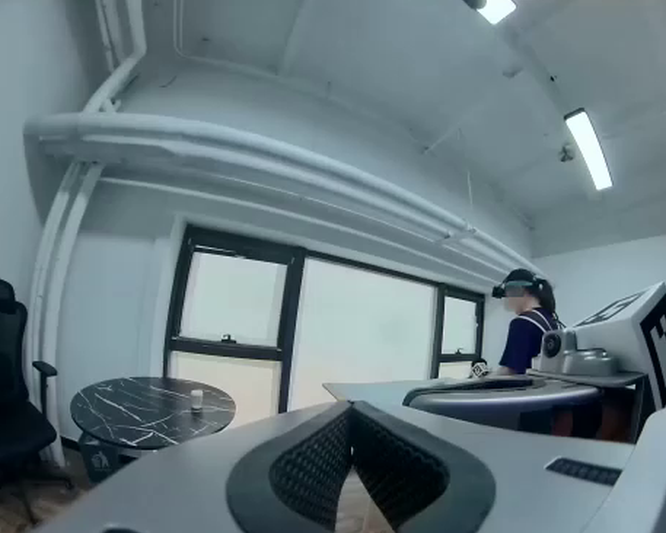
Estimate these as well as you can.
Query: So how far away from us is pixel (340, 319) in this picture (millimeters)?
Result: 1880 mm
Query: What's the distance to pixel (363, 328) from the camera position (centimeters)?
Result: 194.7 cm
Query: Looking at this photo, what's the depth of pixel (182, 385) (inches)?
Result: 41.1 in
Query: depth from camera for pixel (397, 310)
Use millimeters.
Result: 2119 mm
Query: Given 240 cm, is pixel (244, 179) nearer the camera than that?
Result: Yes
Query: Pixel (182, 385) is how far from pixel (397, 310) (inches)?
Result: 74.4 in
